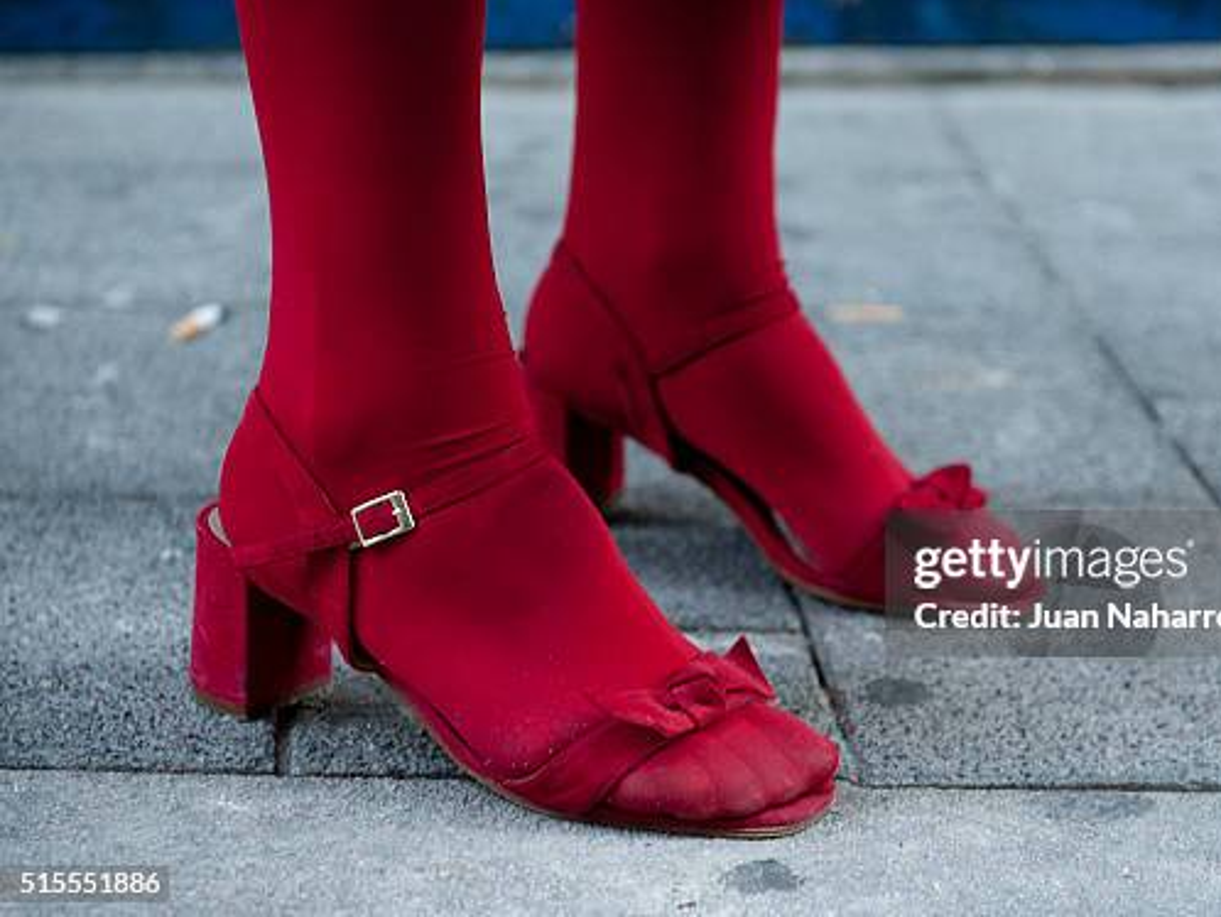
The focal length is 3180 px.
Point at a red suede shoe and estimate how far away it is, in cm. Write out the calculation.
Location: (496, 641)
Opposite edges: (202, 513), (829, 793)
Size in the image = √((829 − 202)² + (793 − 513)²) = 687 px
True size ≈ 22.1 cm
Distance = focal length × true size ÷ size in the image = 3180 × 22.1 ÷ 687 = 102.3 cm
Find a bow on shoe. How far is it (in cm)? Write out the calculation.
Location: (695, 692)
Opposite edges: (614, 717), (761, 673)
Size in the image = √((761 − 614)² + (717 − 673)²) = 153 px
True size ≈ 4.9 cm
Distance = focal length × true size ÷ size in the image = 3180 × 4.9 ÷ 153 = 101.8 cm
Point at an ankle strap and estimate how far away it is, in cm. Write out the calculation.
Location: (364, 518)
Opposite edges: (231, 538), (543, 454)
Size in the image = √((543 − 231)² + (538 − 454)²) = 323 px
True size ≈ 10.4 cm
Distance = focal length × true size ÷ size in the image = 3180 × 10.4 ÷ 323 = 102.4 cm
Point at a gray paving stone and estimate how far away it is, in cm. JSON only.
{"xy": [1092, 719], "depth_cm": 110.3}
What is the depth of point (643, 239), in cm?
118.0
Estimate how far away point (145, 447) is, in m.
1.381
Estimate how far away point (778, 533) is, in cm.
120.5
